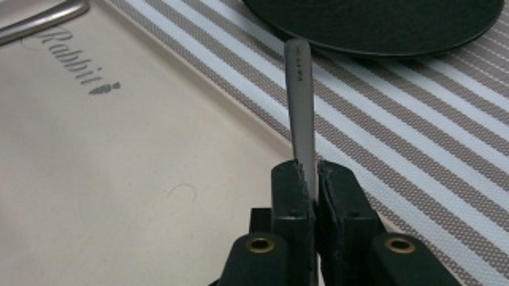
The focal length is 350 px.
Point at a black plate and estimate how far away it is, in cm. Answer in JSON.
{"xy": [371, 7], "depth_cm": 26.7}
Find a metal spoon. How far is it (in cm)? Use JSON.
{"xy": [302, 102], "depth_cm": 11.5}
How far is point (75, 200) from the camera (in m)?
0.182
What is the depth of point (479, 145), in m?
0.207
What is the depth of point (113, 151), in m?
0.199
